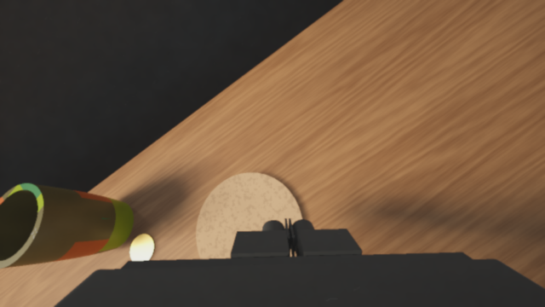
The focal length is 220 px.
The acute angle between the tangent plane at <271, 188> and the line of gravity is 90 deg.
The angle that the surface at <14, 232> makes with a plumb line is 0 deg.
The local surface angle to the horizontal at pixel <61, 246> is 89 deg.
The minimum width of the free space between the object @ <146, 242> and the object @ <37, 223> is 0.8 centimetres.
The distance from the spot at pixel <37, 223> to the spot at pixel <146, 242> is 7.9 centimetres.
